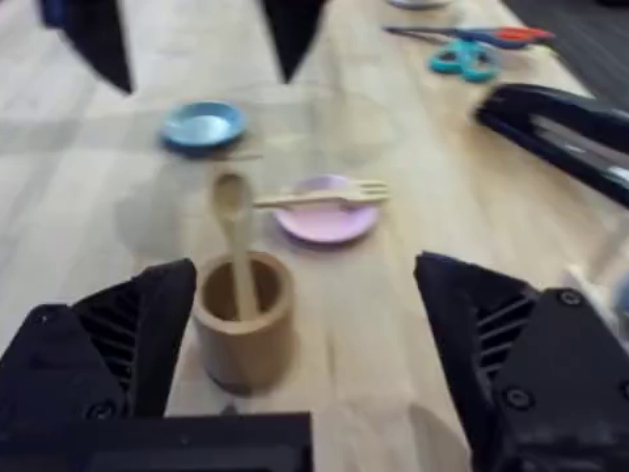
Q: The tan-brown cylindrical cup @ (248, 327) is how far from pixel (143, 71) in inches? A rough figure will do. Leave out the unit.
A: 15
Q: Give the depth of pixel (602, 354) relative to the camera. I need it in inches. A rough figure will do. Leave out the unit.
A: 5
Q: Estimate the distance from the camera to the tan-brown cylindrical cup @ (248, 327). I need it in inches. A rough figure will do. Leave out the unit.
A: 10
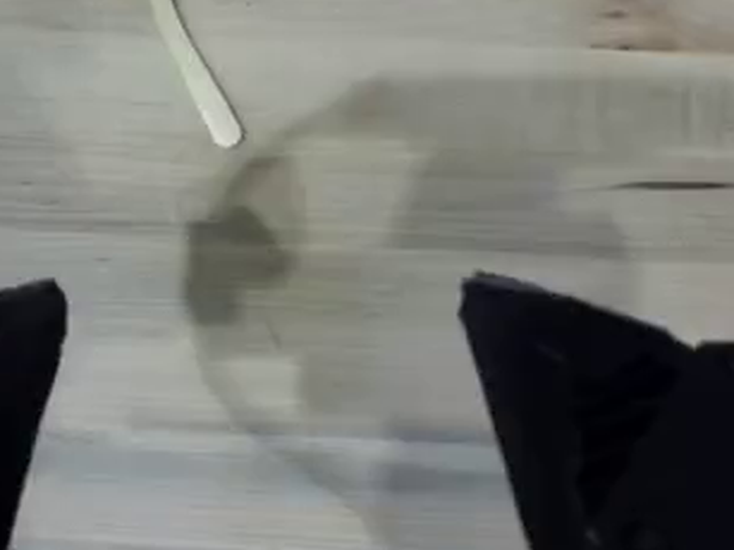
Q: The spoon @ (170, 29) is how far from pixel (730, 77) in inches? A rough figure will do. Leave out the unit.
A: 10
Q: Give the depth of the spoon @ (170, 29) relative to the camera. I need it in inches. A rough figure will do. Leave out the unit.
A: 15
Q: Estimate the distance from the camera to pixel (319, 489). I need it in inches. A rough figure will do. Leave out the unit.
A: 16
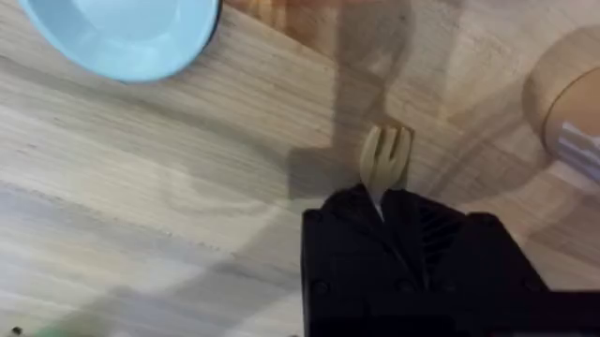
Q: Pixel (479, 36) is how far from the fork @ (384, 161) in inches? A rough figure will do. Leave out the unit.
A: 3
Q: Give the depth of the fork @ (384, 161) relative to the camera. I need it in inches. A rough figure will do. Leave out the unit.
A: 8
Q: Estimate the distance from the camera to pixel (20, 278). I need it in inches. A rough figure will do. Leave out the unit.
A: 9
